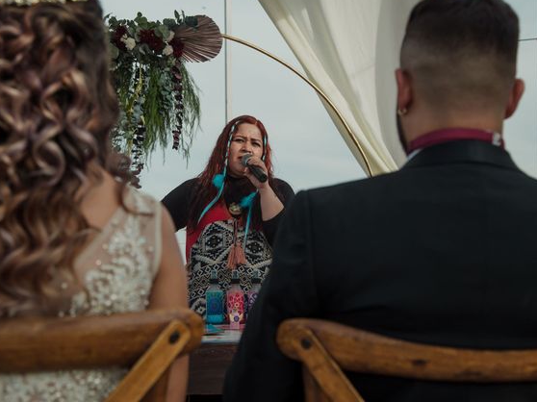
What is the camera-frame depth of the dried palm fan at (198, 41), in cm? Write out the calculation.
Edge pixels: (173, 38), (223, 38)
Actual size across the view ≈ 23.0 cm
Size in pixels = 223 - 173 = 50 px
Focal length ≈ 860 px
Distance = focal length × actual size / size in pixels = 860 × 23.0 / 50 = 395.6 cm
